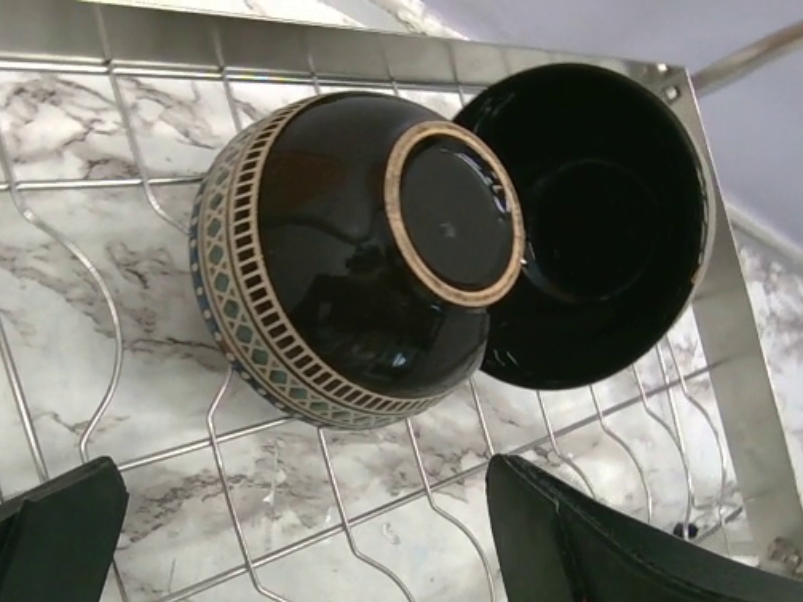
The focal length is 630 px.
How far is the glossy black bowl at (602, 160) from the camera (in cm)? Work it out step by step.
Physical size ≈ 10.4 cm
Edges: (571, 64), (605, 377)
Apparent size = √((605 − 571)² + (377 − 64)²) = 315 px
Distance from the camera = focal length × physical size / apparent size = 630 × 10.4 / 315 = 20.8 cm
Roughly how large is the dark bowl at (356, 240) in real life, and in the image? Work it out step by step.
Physical size ≈ 9.8 cm
Edges: (285, 410), (411, 103)
Apparent size = √((411 − 285)² + (410 − 103)²) = 332 px
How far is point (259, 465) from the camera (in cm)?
25.1
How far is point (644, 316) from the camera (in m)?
0.21
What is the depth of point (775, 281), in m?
0.53
